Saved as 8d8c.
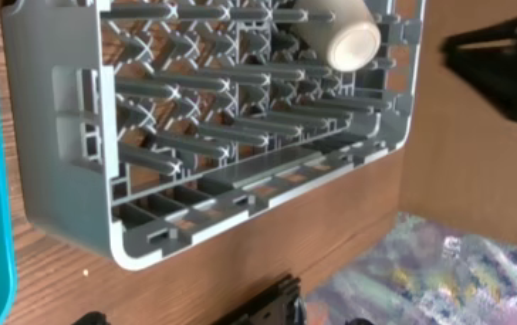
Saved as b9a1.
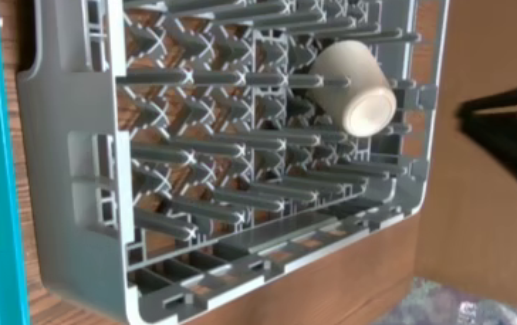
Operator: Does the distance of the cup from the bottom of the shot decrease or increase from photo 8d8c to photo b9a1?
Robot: decrease
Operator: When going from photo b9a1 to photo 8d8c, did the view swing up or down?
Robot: down
